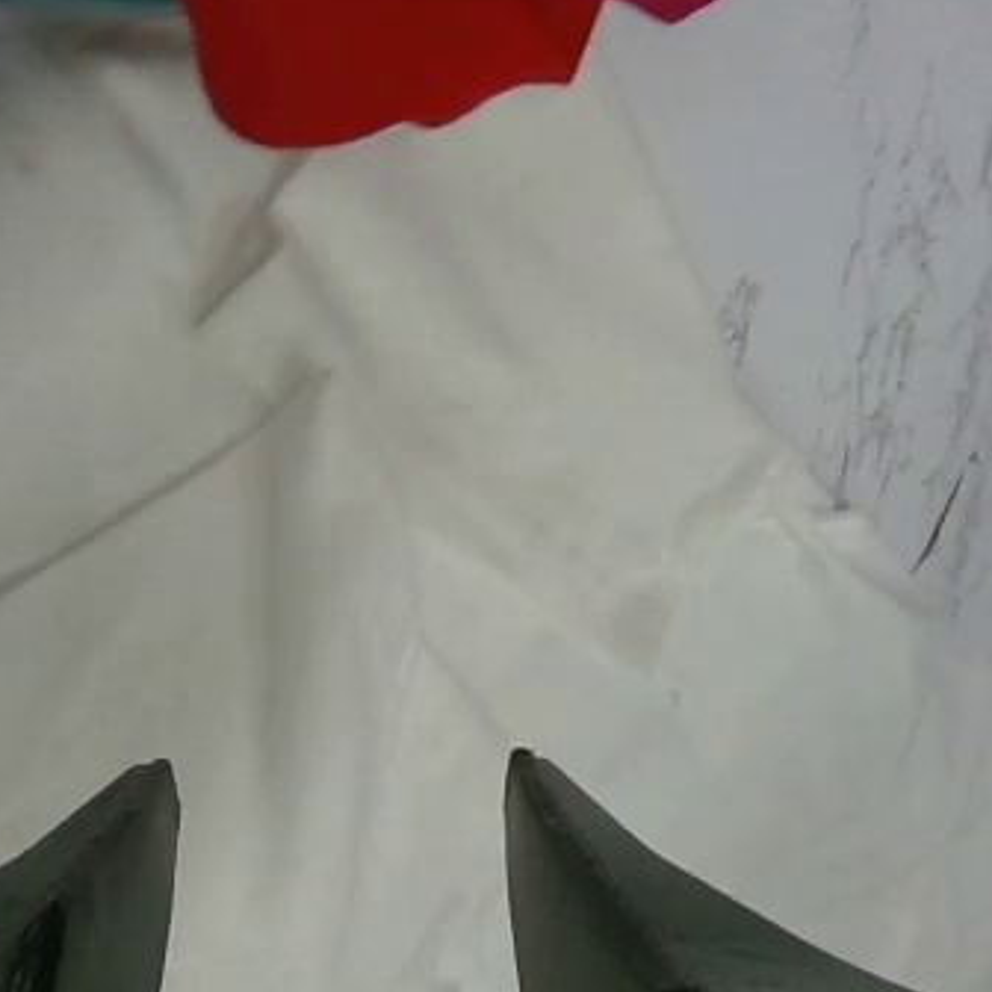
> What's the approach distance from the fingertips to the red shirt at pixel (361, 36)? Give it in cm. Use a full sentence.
The approach-axis offset between the TCP and the red shirt at pixel (361, 36) is 10.7cm.
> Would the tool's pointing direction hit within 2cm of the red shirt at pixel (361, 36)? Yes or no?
no
